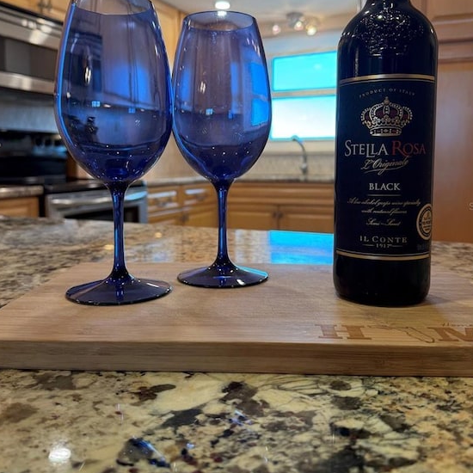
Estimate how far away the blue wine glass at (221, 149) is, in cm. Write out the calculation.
Opposite edges: (220, 9), (220, 288)
Real size ≈ 28.8 cm
Size in the image = 288 - 9 = 279 px
Focal length ≈ 510 px
Depth = focal length * real size / size in the image = 510 * 28.8 / 279 = 52.6 cm
